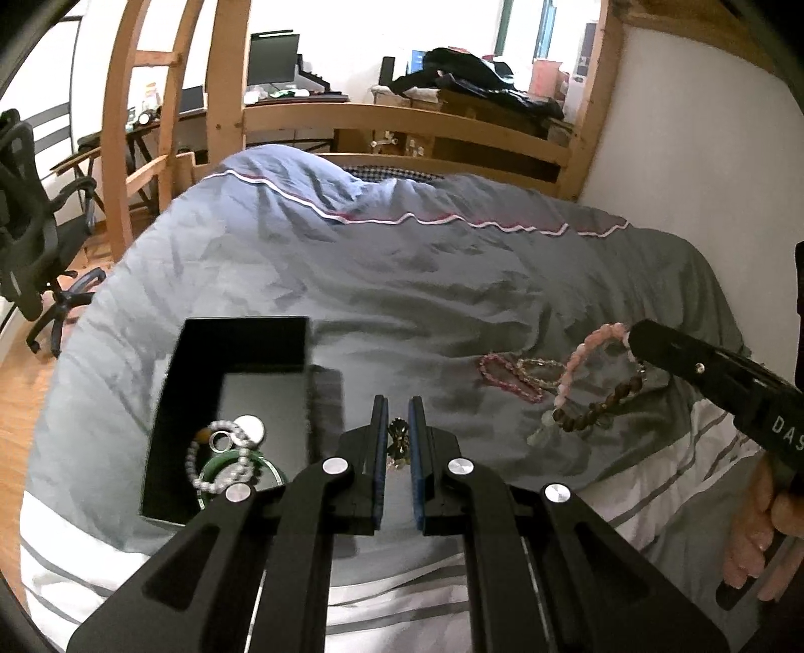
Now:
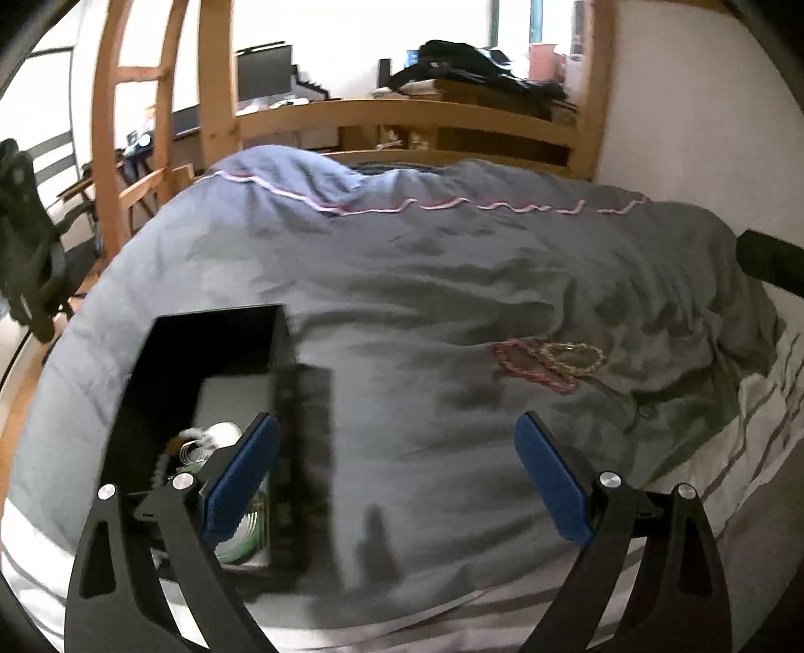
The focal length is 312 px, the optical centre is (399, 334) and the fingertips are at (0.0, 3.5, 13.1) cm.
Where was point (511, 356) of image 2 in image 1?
[490, 368]
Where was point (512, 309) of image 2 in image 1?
[494, 328]
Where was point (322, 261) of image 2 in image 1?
[329, 271]
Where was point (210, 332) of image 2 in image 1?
[236, 335]
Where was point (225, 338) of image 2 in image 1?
[250, 341]
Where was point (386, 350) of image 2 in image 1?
[386, 358]
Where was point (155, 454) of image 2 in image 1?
[187, 442]
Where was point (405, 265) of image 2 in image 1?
[403, 280]
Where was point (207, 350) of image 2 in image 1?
[230, 350]
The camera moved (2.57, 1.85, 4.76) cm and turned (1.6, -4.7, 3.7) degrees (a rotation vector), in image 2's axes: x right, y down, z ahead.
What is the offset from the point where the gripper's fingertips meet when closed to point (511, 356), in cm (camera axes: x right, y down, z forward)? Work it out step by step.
Same point in image 1: (490, 368)
Lens distortion: small
Without the rotation = (490, 368) rotated by (-1.6, 4.7, -3.7) degrees = (521, 371)
Disparity in y = 371 - 356 = 15 px
Pixels from centre = 371 - 334 = 37 px
Depth = (focal length · move down - pixels from centre · move ahead) / disparity = (312 · 1.85 - 37 · 4.76) / 15 = (577.2 - 176.12) / 15 = 401.08 / 15 = 26.7 cm
Right of the camera ≈ 10.1 cm
Down from the camera ≈ 1.9 cm
From the fingertips = (right, down, depth) - fingertips = (10.1, 1.9, 26.7) - (0.0, 3.5, 13.1) = (10.1, -1.6, 13.6) cm
Between the fingers? no
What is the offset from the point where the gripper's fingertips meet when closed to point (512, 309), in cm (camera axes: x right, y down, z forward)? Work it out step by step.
Same point in image 1: (494, 328)
Lens distortion: small
Without the rotation = (494, 328) rotated by (-1.6, 4.7, -3.7) degrees = (522, 330)
Disparity in y = 330 - 309 = 21 px
Pixels from centre = 330 - 334 = -4 px
Depth = (focal length · move down - pixels from centre · move ahead) / disparity = (312 · 1.85 - (-4) · 4.76) / 21 = (577.2 - (-19.04)) / 21 = 596.24 / 21 = 28.4 cm
Right of the camera ≈ 10.9 cm
Down from the camera ≈ -2.4 cm
From the fingertips = (right, down, depth) - fingertips = (10.9, -2.4, 28.4) - (0.0, 3.5, 13.1) = (10.9, -5.9, 15.3) cm
Between the fingers? no
